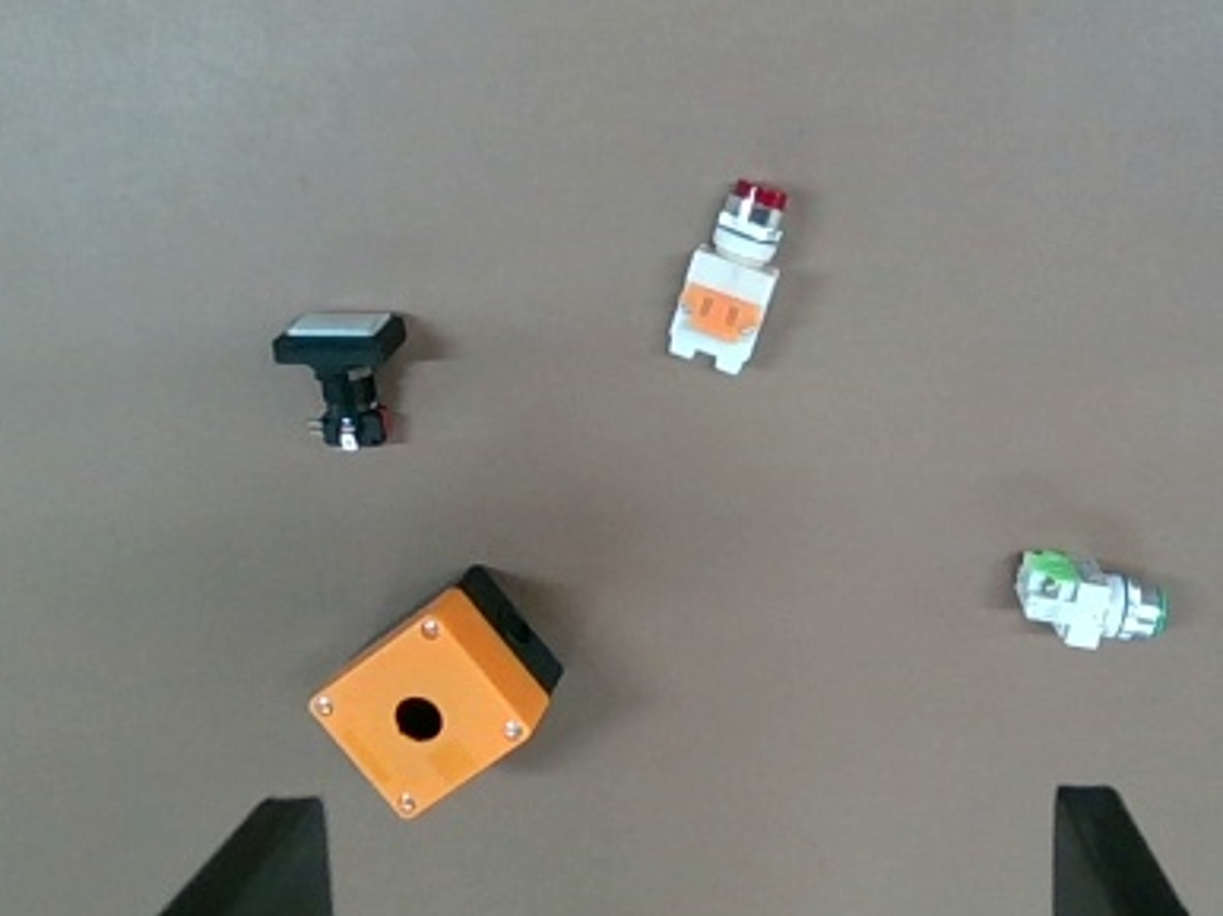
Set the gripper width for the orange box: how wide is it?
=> Maybe 3.8 in.
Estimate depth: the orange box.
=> I'd say 21.2 in.
